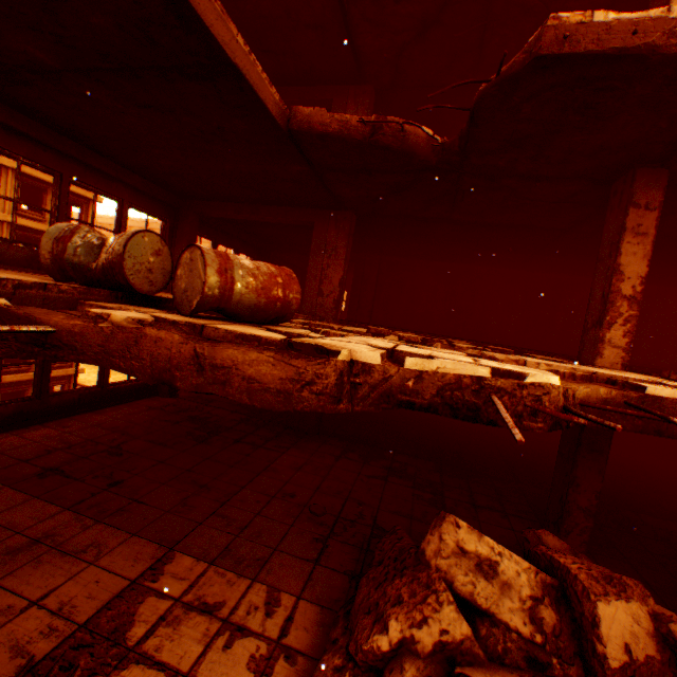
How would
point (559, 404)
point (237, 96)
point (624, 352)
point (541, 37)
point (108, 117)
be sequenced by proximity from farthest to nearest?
point (108, 117)
point (624, 352)
point (237, 96)
point (541, 37)
point (559, 404)

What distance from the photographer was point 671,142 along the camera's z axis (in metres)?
4.08

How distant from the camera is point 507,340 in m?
12.1

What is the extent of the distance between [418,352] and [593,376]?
1.84m

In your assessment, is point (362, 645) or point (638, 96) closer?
point (362, 645)

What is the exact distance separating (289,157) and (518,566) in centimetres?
627

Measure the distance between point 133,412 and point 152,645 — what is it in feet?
21.0

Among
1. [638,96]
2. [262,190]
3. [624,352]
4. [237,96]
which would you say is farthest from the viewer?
[262,190]

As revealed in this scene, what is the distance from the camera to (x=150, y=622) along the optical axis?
10.4 feet

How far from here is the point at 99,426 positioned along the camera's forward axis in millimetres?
7168

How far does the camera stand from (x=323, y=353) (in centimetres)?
194

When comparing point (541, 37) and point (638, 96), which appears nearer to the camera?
point (541, 37)

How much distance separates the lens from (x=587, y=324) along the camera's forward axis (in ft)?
16.7

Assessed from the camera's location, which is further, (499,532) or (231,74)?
(499,532)

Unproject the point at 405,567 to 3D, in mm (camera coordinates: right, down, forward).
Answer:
(554, 1888, 2791)

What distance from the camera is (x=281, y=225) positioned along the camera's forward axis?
1080 centimetres

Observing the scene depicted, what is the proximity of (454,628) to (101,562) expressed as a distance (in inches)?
146

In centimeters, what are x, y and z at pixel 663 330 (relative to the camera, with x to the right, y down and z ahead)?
(1048, -26, 1091)

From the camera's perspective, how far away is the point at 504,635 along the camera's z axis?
2.56 m

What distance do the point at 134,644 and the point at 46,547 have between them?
180cm

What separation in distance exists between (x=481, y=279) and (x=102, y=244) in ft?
39.1

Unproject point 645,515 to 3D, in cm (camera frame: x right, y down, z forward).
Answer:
(636, 367, 701)

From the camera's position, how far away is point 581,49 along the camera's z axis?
2.99 meters
